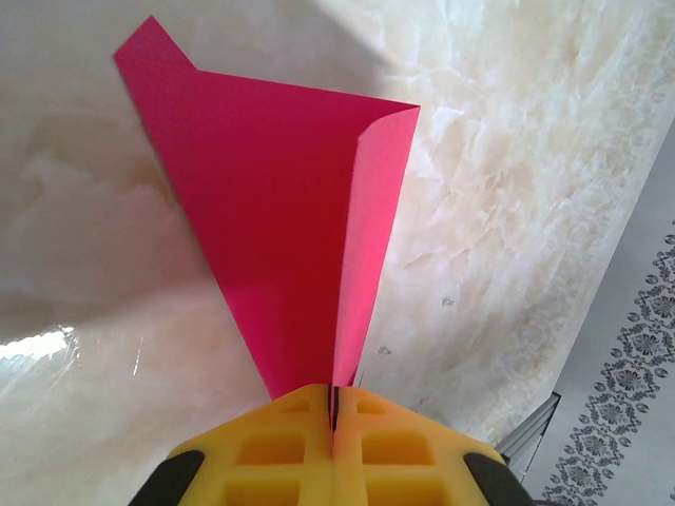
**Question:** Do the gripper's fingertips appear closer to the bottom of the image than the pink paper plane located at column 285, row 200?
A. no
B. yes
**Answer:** B

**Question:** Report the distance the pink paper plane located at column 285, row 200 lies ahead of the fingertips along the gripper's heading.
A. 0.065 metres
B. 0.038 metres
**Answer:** B

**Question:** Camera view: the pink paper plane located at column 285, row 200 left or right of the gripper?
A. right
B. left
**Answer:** B

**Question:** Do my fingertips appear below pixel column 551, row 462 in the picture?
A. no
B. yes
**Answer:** A

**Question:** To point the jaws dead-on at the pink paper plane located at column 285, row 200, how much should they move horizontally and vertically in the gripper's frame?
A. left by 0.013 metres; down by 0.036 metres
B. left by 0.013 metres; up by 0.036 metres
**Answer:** B

